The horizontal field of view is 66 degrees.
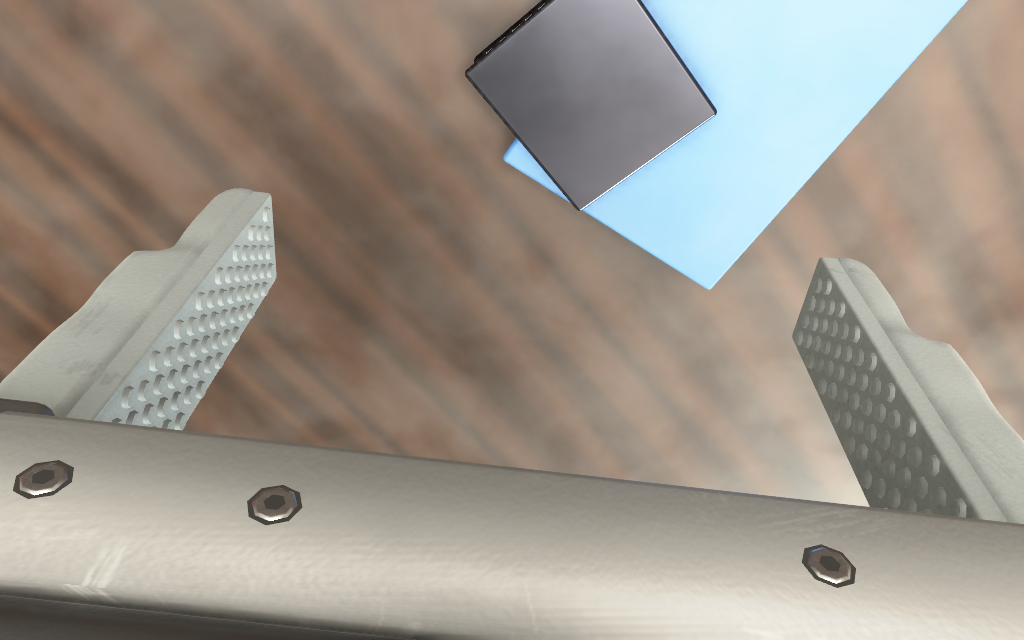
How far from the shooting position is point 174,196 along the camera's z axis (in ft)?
0.929

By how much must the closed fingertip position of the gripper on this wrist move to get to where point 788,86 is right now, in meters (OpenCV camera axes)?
(0.081, -0.062, 0.084)

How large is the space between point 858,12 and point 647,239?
0.094 metres

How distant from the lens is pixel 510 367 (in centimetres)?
31.7

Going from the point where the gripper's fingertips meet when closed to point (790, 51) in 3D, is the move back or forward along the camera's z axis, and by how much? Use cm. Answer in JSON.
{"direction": "forward", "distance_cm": 7.9}

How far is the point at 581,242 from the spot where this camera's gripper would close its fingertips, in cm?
12.6

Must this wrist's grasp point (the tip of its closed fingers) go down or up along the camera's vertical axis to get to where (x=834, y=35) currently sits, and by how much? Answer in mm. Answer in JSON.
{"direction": "up", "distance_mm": 76}

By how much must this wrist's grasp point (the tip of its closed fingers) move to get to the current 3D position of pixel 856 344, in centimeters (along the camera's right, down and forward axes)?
(5.4, 1.5, -2.6)

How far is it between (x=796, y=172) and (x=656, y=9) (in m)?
0.072

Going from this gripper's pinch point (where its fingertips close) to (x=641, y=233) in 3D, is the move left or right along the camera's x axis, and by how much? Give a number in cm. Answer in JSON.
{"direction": "right", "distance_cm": 3.9}

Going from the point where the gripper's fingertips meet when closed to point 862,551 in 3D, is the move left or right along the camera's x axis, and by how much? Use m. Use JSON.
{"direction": "right", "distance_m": 0.027}

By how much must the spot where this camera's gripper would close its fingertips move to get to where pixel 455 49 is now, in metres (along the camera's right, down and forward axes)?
(-0.024, -0.076, 0.088)

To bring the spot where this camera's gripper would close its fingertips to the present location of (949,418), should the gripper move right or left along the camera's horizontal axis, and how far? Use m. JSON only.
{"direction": "right", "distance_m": 0.058}

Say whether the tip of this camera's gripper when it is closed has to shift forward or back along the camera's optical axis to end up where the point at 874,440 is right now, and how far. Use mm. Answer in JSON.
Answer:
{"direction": "back", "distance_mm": 36}

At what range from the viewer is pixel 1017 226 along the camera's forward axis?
0.906ft

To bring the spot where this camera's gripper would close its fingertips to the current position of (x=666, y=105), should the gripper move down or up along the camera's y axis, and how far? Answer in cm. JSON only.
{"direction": "up", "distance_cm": 5.6}

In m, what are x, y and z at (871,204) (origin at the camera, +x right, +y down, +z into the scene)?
(0.125, -0.040, 0.274)

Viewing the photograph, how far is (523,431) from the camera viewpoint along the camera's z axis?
1.098ft

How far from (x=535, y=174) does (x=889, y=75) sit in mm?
115

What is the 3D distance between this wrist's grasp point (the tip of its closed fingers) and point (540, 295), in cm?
13.6
